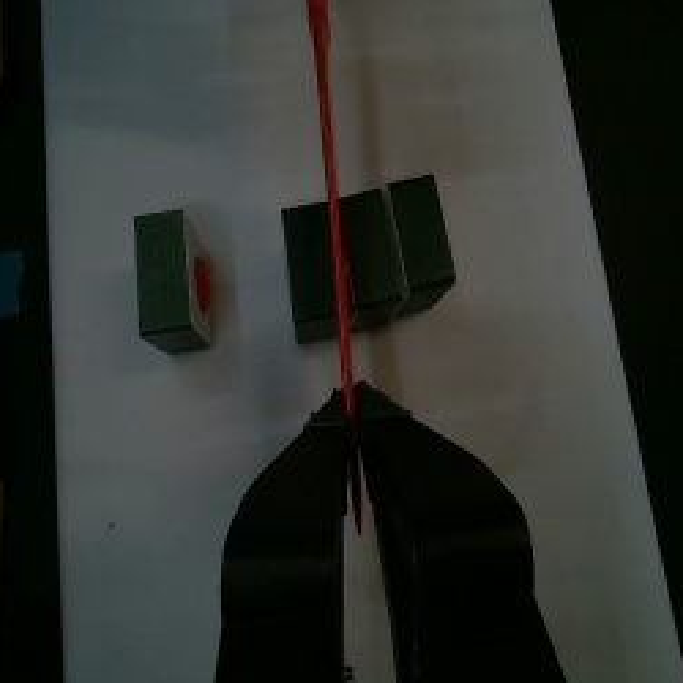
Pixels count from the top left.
Taking depth into account, what's the distance between point (370, 408) and point (400, 438) (mm)? roughly 19 mm
Depth estimate for point (400, 438), please. Report lengths in mm. roughly 103 mm
Please tell me the depth of point (83, 143) as seen from the camera. Report lengths in mm. roughly 206 mm
